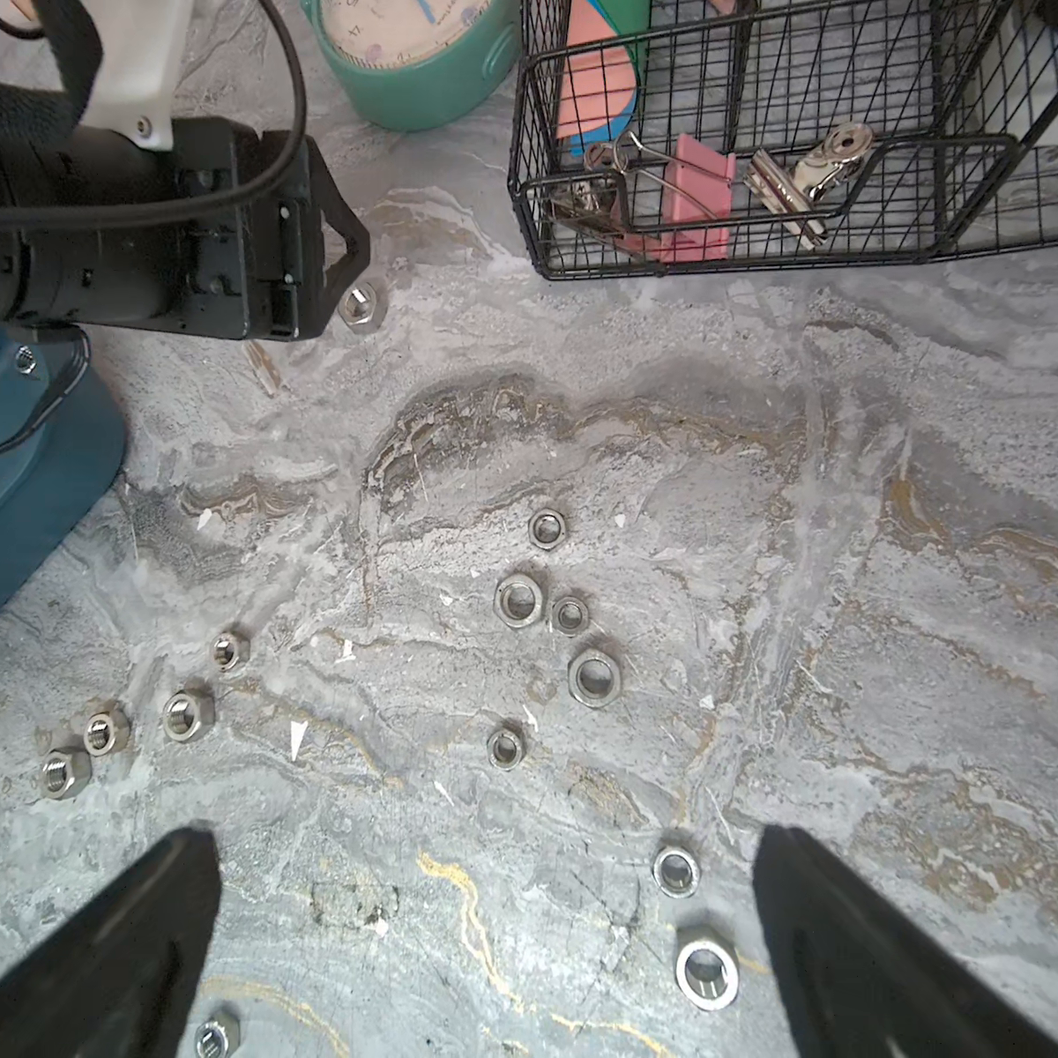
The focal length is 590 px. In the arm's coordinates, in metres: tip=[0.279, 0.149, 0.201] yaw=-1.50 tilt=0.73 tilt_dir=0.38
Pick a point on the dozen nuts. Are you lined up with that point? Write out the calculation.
Dozen nuts: at (593, 675)
Where the gripper would land if lowered straight down: (602, 735)
Offset right in the image ≈ -0.003 m
Offset up in the image ≈ 0.025 m
Image right, in the arm's axes = (cos(yaw), sin(yaw)) = (cos(-1.50), sin(-1.50)) = (0.071, -0.997)
Image up, in the arm's axes = (-sin(yaw), cos(yaw)) = (0.997, 0.071)
Move = offset right × image right + offset up × image up = -0.003 × (0.071, -0.997) + 0.025 × (0.997, 0.071) = (0.025, 0.005) m
Goal = tip + move = (0.279, 0.149) + (0.025, 0.005) = (0.304, 0.154) m
Distance to move = √(0.025² + 0.005²) = 0.025 m
Lined up (within 0.02 m)? 0.025 ≥ 0.02, so no
